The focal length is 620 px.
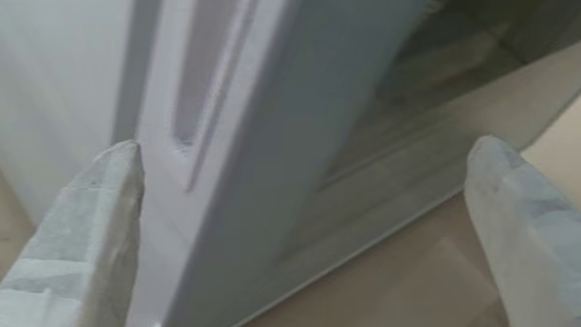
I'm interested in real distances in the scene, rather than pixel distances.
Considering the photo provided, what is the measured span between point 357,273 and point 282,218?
0.176 metres

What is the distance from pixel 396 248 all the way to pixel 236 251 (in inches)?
8.47

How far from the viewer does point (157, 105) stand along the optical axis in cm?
19.8

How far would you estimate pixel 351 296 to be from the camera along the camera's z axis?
1.324ft

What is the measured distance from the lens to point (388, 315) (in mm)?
404

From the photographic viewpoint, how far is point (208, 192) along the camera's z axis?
198 mm

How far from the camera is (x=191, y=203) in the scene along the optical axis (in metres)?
0.206

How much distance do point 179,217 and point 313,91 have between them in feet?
0.217

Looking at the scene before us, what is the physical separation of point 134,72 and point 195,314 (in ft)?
0.414

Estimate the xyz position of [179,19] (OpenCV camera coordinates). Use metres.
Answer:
(-0.030, -0.039, 0.168)

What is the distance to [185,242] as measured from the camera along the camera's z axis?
0.220m

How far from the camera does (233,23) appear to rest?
161 mm

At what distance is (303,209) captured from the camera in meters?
0.264

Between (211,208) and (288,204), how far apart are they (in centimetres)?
4.9

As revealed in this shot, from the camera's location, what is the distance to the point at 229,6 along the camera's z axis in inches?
6.25

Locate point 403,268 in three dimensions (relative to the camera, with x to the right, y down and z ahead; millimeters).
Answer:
(78, 73, 431)

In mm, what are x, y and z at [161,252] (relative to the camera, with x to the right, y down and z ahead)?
(-50, 34, 235)
